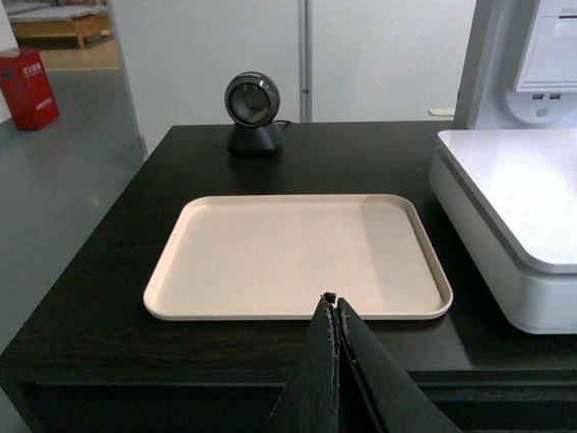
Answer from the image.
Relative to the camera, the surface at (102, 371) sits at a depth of 35.3 cm.
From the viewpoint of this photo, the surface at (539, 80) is 54.3 cm away.
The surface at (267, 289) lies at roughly 42.1 cm from the camera.
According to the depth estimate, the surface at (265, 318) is 38.2 cm from the camera.
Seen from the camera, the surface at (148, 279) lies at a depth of 44.5 cm.
